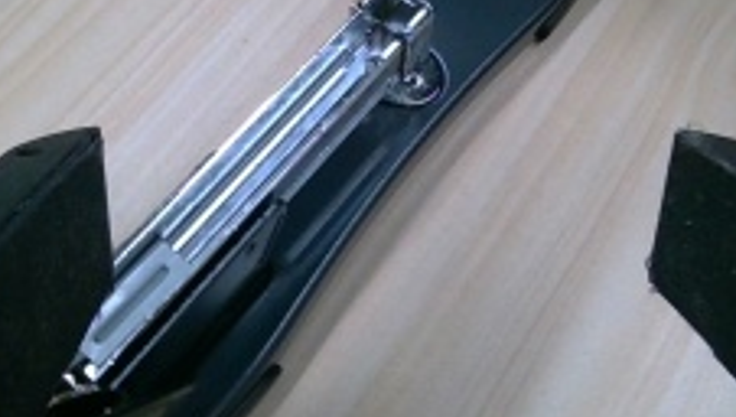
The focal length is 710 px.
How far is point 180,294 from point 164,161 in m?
0.070

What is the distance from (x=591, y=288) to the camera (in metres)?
0.197

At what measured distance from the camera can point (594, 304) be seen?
0.195 m

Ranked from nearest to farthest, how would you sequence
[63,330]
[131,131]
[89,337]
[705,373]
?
[63,330] < [89,337] < [705,373] < [131,131]

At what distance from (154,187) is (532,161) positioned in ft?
0.367

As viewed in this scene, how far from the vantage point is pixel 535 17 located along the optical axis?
0.213 metres

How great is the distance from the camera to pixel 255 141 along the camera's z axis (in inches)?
6.54

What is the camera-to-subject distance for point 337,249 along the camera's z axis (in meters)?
0.184

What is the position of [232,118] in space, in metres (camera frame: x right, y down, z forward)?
(-0.042, -0.028, 0.216)

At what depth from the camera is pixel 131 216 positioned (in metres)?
0.202

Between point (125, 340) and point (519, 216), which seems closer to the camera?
point (125, 340)

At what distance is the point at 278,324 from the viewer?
17.7 cm

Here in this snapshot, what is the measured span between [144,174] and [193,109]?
0.084 ft

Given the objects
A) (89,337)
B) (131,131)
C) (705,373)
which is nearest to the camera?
(89,337)

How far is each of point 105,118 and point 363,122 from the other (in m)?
0.082

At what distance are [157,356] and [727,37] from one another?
0.655ft

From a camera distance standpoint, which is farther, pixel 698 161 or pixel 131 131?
pixel 131 131

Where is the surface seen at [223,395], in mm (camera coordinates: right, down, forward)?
(-35, 45, 171)

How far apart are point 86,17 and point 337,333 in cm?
13.5

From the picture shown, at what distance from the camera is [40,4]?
0.231m

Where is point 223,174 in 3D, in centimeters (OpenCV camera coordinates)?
(-3.4, -0.8, 16.2)

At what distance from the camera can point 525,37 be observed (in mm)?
212

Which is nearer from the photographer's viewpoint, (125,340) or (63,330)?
(63,330)
